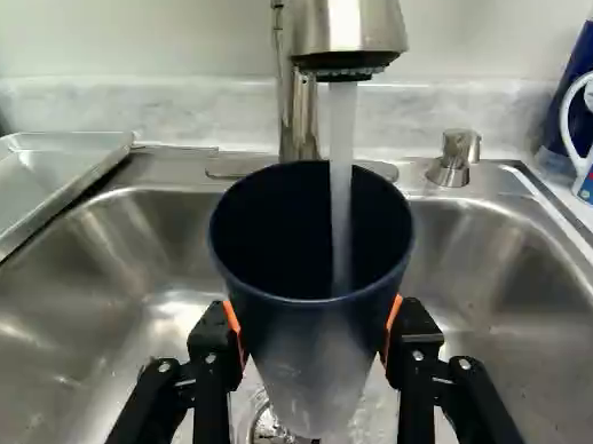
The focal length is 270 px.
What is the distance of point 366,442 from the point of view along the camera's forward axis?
1.001ft

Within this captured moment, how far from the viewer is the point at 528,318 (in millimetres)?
276

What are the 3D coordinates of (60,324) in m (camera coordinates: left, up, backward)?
(0.265, -0.116, -0.311)

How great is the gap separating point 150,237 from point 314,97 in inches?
11.52

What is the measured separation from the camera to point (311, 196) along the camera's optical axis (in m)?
0.140

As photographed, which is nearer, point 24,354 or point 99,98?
point 24,354

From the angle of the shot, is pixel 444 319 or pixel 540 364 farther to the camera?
pixel 444 319

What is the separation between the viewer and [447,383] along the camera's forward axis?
10.7 cm

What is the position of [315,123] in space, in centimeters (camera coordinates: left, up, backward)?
(-2.2, 11.1, -31.2)

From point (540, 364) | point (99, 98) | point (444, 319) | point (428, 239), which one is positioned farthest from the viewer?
point (99, 98)

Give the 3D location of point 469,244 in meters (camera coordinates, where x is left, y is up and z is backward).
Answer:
(-0.218, -0.028, -0.327)

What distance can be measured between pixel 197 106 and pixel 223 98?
0.143 ft

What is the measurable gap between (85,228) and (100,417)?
233 mm

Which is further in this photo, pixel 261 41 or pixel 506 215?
pixel 261 41

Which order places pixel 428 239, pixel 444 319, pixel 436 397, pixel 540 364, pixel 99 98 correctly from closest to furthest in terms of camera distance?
pixel 436 397, pixel 540 364, pixel 428 239, pixel 444 319, pixel 99 98

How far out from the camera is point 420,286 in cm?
38.0

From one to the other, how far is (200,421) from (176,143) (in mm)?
442

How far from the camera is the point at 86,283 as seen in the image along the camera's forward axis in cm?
34.2

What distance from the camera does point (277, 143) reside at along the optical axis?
1.431ft

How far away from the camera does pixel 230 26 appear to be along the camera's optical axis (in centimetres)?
38.0

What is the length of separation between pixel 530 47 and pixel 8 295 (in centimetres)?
65.8

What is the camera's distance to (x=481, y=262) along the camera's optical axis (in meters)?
0.325

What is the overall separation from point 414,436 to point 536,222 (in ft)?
0.995
